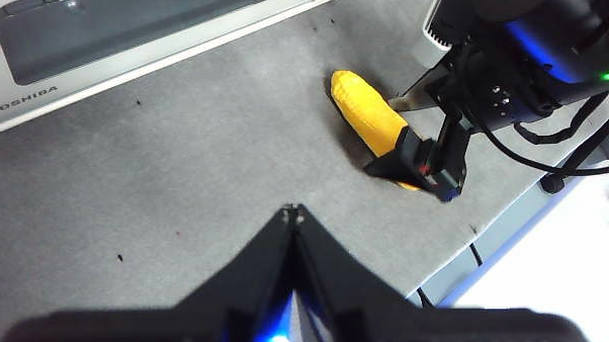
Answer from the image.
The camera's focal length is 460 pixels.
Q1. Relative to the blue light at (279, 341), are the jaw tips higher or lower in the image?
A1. Higher.

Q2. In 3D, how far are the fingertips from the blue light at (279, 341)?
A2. Around 3.0 centimetres.

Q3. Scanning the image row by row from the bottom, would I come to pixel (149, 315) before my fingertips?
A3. Yes.

